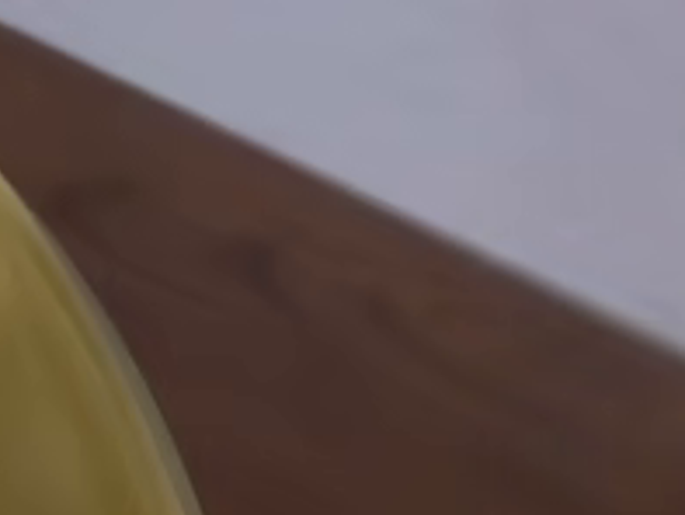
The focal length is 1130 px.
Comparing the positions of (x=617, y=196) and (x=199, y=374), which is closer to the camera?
(x=199, y=374)

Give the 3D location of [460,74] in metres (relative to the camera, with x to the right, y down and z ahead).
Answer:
(0.053, -0.083, 0.545)

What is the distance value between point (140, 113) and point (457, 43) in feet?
0.500

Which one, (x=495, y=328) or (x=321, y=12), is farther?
(x=495, y=328)

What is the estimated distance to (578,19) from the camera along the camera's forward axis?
52.7 centimetres

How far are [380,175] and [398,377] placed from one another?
10.6cm

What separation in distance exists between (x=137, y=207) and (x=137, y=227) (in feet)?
0.040

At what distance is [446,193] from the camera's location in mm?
604

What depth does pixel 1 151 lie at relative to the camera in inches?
18.99

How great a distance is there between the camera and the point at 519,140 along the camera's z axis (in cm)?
57.9

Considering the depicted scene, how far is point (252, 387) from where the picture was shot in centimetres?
49.4

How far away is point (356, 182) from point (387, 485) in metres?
0.166

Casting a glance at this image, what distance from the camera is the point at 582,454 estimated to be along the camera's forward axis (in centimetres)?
61.5

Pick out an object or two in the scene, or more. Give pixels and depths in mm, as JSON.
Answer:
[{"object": "pale wall", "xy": [617, 8], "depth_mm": 524}]

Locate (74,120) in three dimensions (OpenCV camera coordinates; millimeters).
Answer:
(-124, -63, 522)

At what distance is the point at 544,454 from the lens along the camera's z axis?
0.593m

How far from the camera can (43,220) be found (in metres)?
0.474
